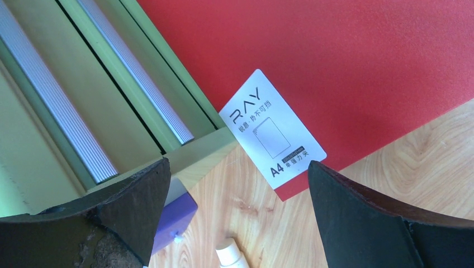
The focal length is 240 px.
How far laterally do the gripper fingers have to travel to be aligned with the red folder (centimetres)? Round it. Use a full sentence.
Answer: Measured sideways from the fingers, the position of the red folder is 7 cm right.
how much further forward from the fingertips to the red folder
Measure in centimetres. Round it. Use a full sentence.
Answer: Depth-wise, along the approach, the red folder lies in front of the fingers by 4 cm.
